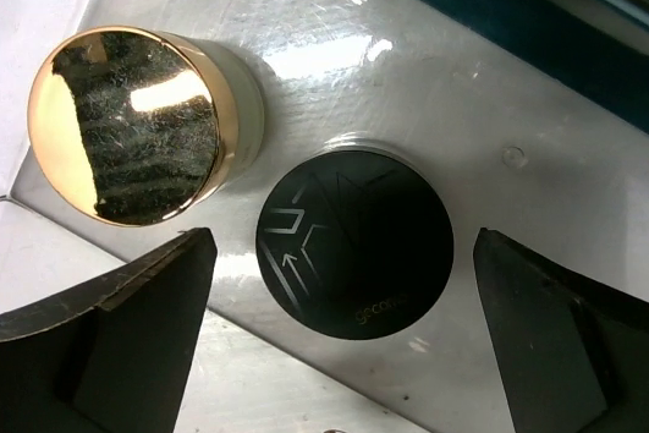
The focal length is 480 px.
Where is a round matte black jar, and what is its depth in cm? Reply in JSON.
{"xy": [355, 241], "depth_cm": 14.9}
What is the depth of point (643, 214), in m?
0.173
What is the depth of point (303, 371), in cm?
19.1
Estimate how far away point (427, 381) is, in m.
0.188
